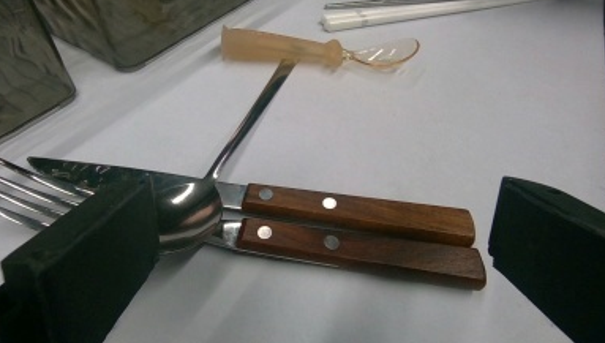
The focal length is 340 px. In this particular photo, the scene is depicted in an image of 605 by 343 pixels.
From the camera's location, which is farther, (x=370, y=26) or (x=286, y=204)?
(x=370, y=26)

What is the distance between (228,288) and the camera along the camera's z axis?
0.132 metres

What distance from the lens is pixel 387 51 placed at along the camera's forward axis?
24.9 centimetres

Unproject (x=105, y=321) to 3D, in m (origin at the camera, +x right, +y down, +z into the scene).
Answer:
(-0.038, 0.029, 0.064)

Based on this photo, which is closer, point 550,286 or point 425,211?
point 550,286

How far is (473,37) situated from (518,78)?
2.13 inches

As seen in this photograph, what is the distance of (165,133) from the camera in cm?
17.9

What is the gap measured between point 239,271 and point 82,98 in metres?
0.139

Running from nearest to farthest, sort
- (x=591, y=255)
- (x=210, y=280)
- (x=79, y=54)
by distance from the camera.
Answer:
(x=591, y=255) < (x=210, y=280) < (x=79, y=54)

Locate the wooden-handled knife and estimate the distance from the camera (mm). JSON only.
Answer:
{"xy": [353, 212], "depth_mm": 145}

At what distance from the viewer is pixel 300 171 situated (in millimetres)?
172

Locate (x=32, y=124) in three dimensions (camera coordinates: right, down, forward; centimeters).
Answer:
(-14.1, -2.5, 17.2)

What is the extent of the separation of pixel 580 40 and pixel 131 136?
1.149ft

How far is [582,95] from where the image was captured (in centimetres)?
23.7

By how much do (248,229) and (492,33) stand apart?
26.5cm

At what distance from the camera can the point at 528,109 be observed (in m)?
0.222

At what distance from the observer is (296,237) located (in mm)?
137

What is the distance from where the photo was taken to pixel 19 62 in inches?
6.12
